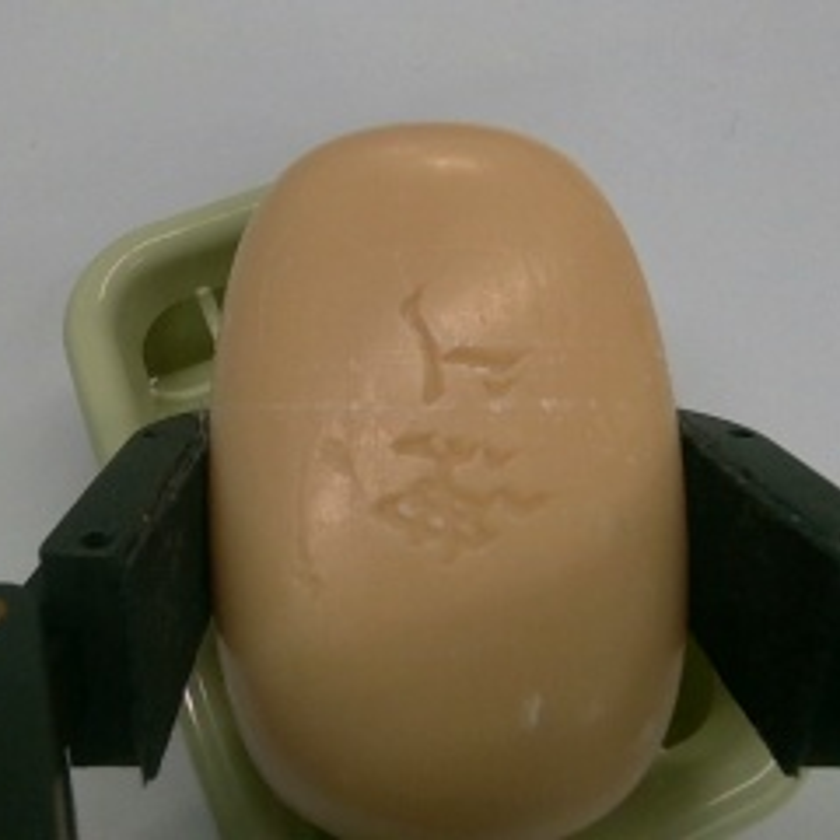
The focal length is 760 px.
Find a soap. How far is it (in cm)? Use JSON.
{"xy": [446, 516], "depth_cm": 7.6}
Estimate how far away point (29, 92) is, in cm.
19.2
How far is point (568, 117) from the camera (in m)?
0.185
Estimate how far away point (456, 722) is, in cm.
7.3
